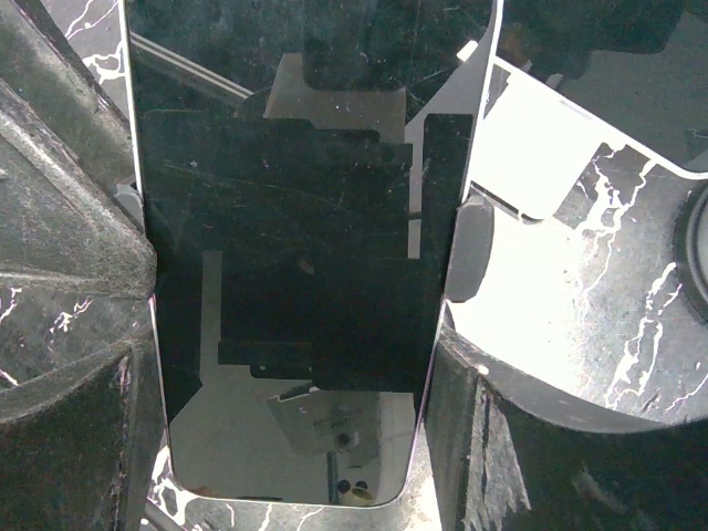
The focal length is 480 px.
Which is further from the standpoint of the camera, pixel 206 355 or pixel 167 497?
pixel 167 497

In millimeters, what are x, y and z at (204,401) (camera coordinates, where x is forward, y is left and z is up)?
(123, 39, -36)

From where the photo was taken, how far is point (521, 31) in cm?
23.8

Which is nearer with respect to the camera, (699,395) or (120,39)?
(699,395)

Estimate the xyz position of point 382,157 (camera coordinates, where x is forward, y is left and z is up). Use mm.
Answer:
(100, -6, 22)

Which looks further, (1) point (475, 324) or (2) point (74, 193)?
(1) point (475, 324)

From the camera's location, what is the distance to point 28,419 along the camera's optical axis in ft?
0.219

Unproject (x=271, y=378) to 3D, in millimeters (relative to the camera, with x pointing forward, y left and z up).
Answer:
(121, 21, -29)

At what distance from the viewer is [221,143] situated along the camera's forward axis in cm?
9.7

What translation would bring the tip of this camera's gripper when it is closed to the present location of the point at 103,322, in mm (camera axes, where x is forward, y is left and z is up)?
(153, 145, -18)

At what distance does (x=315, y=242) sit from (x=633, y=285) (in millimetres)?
260

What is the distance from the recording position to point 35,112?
0.090m

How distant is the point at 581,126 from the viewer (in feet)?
0.992

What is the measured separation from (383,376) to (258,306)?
1.42 inches

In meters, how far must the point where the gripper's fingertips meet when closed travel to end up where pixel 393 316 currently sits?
0.044

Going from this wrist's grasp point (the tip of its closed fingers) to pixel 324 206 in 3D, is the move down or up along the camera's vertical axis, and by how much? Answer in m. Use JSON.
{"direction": "up", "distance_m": 0.032}

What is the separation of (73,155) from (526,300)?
0.864 ft

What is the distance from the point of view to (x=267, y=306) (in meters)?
0.113

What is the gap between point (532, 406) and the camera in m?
0.080

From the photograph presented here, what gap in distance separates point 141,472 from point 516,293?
9.54 inches

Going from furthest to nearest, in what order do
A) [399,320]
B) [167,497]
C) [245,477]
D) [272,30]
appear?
[167,497]
[245,477]
[399,320]
[272,30]

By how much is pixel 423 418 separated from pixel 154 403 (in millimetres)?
70

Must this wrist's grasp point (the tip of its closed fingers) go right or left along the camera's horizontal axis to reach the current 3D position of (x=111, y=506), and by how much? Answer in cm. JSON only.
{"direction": "left", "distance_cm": 3.1}

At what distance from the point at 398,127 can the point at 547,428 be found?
6.1cm

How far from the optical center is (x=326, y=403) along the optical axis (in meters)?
0.125

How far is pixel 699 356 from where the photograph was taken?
292 millimetres

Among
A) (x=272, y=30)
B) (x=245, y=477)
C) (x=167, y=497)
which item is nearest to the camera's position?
(x=272, y=30)
